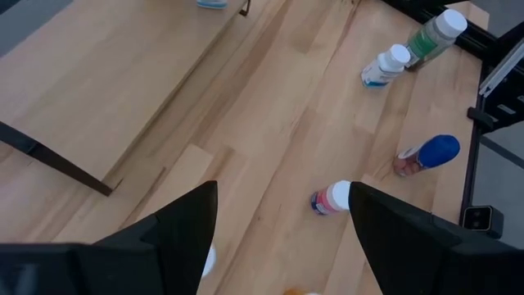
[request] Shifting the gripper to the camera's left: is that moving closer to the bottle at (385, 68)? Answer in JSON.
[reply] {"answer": "no"}
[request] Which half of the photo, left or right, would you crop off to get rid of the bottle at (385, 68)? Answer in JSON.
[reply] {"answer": "right"}
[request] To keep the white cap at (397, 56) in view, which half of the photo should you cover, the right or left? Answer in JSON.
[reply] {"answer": "left"}
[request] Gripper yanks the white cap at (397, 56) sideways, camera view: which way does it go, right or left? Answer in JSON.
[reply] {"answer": "left"}
